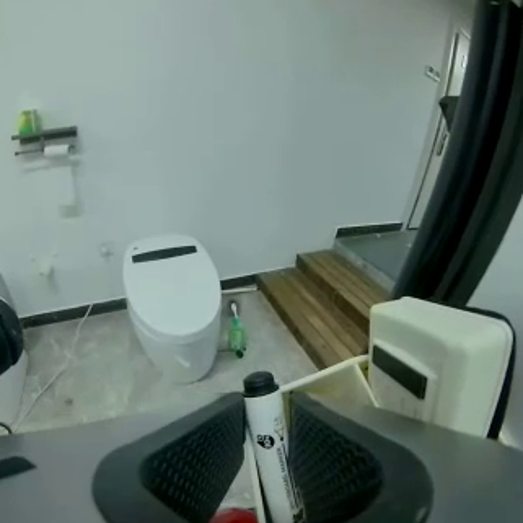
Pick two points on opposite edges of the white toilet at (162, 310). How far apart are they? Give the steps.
Real size ≈ 34.8 cm
Edges: (131, 315), (220, 302)
Size in the image = √((220 − 131)² + (315 − 302)²) = 90 px
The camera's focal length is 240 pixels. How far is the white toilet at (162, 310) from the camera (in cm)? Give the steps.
Distance = focal length × real size ÷ size in the image = 240 × 34.8 ÷ 90 = 92.8 cm
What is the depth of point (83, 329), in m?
1.260
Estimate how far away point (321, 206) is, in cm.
175.3
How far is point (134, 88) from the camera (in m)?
0.906
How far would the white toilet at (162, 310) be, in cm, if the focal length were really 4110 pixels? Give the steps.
Distance = focal length × real size ÷ size in the image = 4110 × 34.8 ÷ 90 = 1589.2 cm
